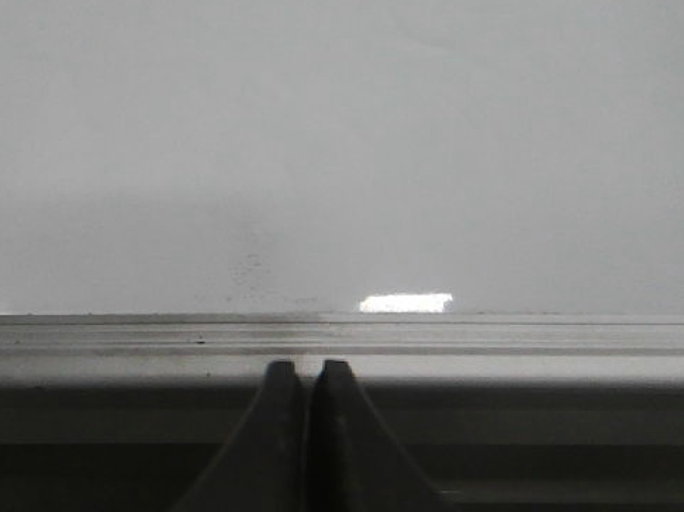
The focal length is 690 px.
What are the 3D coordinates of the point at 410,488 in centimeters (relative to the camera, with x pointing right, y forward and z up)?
(0.7, 7.9, -2.6)

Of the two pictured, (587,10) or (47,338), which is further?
(587,10)

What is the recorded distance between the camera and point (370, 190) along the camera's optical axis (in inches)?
7.93

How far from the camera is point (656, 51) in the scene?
20.5cm

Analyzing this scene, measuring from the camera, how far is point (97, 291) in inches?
7.81

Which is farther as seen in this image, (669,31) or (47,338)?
(669,31)

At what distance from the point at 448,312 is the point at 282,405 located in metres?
0.11

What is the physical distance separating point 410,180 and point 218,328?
6.9 centimetres

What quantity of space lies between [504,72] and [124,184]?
116mm

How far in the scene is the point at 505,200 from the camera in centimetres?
20.2

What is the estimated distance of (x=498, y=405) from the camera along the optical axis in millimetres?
196

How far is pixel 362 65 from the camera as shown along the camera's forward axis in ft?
0.67

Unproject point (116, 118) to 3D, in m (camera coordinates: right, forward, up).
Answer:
(-0.067, 0.200, 0.040)

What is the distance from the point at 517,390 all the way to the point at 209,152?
0.11 m

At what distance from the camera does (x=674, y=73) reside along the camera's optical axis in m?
0.20

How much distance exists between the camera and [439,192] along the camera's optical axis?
0.20m

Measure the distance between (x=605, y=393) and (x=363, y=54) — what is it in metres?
0.12

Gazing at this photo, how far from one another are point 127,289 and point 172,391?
0.108 ft

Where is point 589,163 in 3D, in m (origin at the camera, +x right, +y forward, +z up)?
(0.071, 0.203, 0.027)

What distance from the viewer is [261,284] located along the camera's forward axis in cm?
20.0
